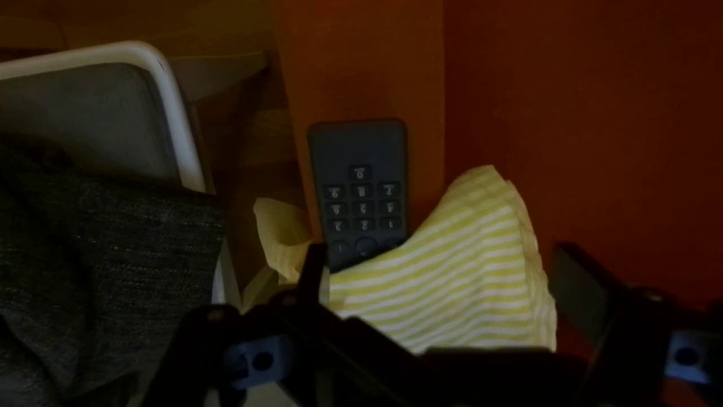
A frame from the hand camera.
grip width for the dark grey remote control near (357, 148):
4.4 centimetres
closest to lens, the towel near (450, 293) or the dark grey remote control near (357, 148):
the dark grey remote control
